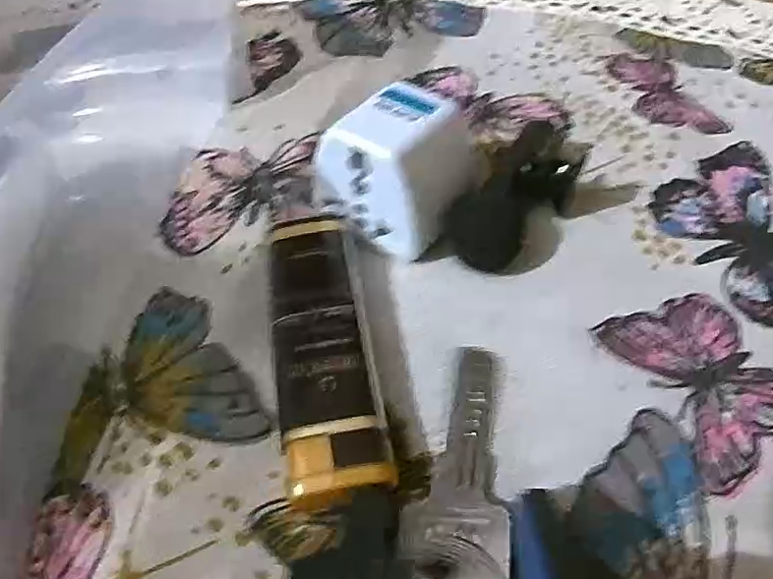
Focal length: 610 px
In camera coordinates, the small white box at (393,160) has a depth of 139 millimetres.
The width across the small white box at (393,160) works out to 42 millimetres.
